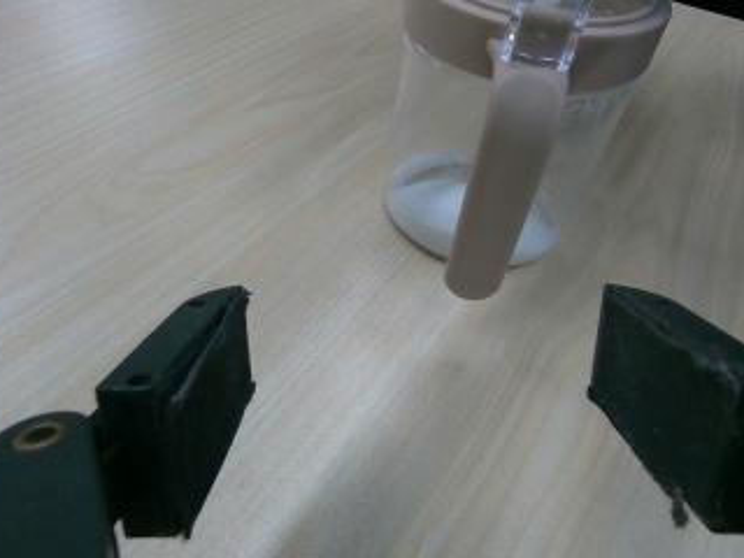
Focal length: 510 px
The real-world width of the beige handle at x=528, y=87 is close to 17 millimeters.
